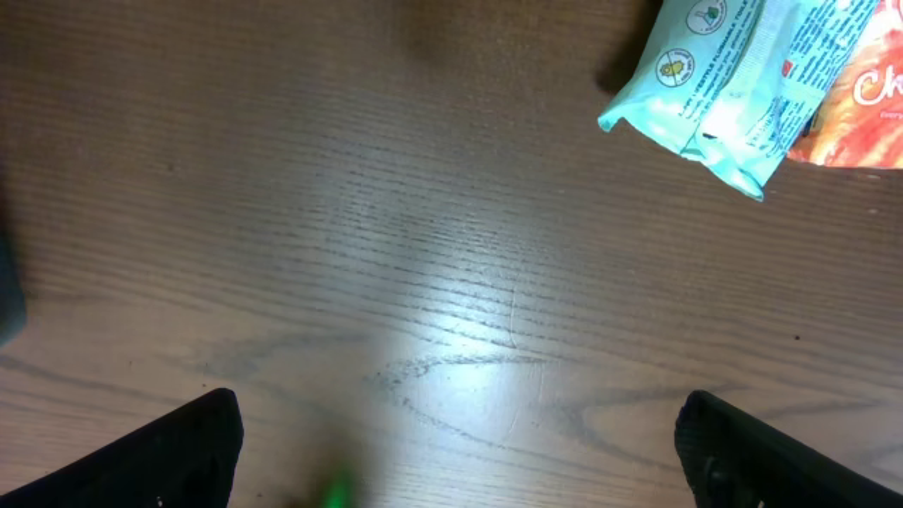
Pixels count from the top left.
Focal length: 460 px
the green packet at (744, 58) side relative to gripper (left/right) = right
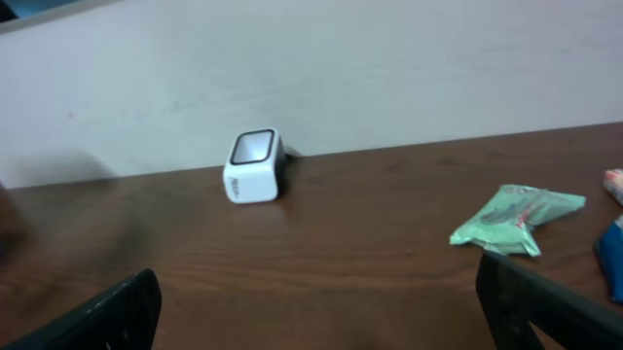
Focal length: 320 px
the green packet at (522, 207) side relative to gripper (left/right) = right
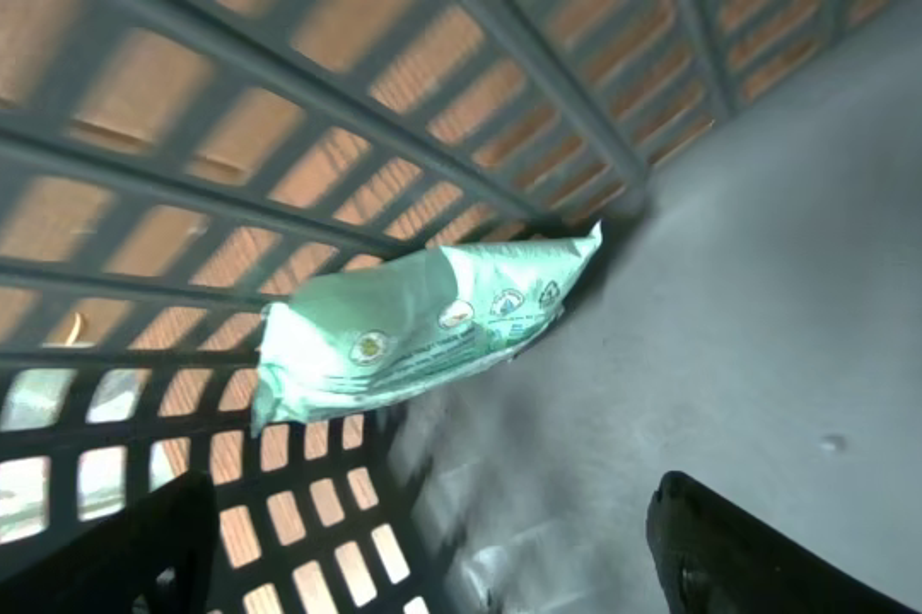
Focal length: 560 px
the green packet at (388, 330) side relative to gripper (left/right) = left
